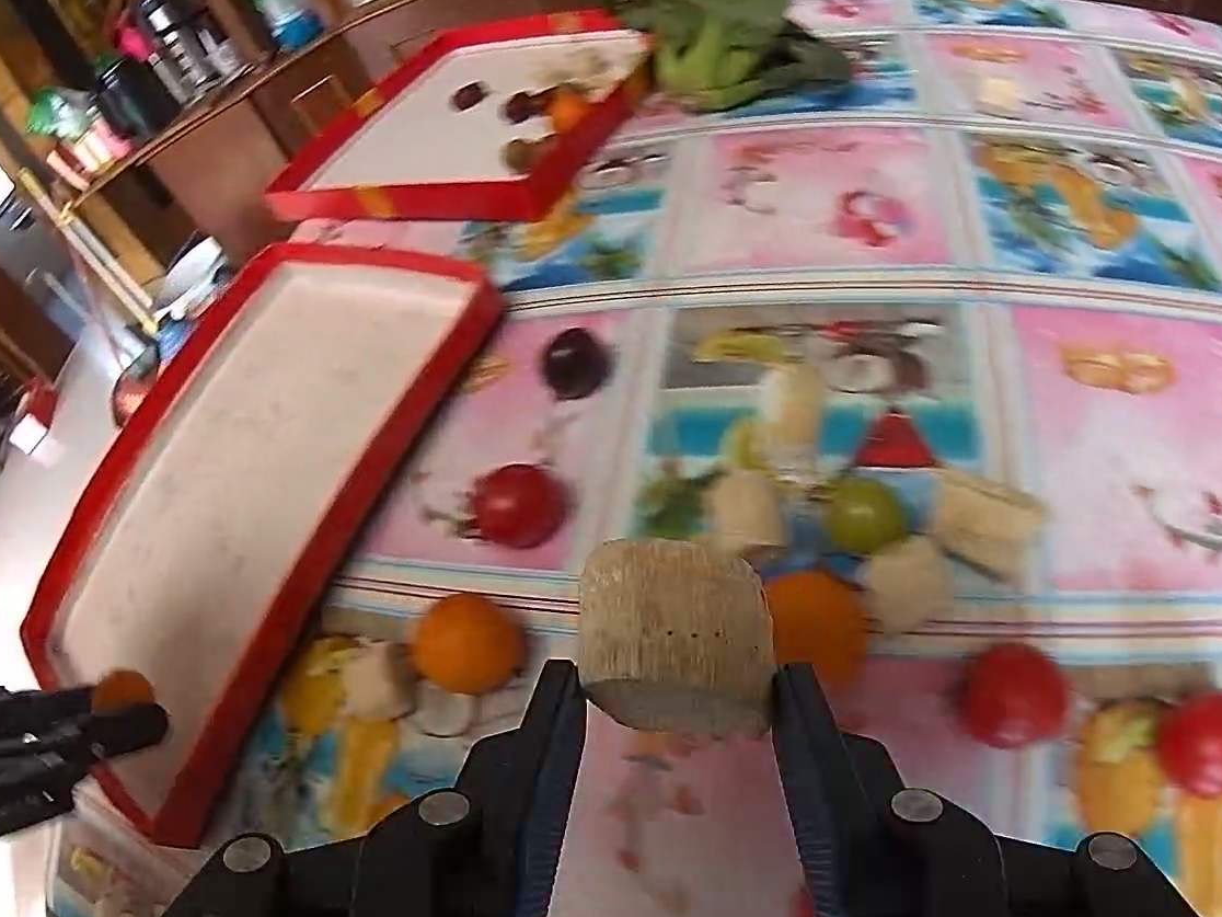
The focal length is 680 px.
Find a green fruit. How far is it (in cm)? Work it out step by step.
Position in the image: (865, 515)
Opposite edges: (827, 531), (895, 494)
Size in pixels = √((895 − 827)² + (531 − 494)²) = 77 px
Physical size ≈ 2.4 cm
Depth = focal length × physical size / size in pixels = 680 × 2.4 / 77 = 21.2 cm
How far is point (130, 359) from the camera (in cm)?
177.3
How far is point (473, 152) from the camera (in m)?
0.40
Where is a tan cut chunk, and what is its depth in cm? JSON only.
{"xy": [673, 641], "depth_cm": 10.8}
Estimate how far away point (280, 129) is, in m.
1.10
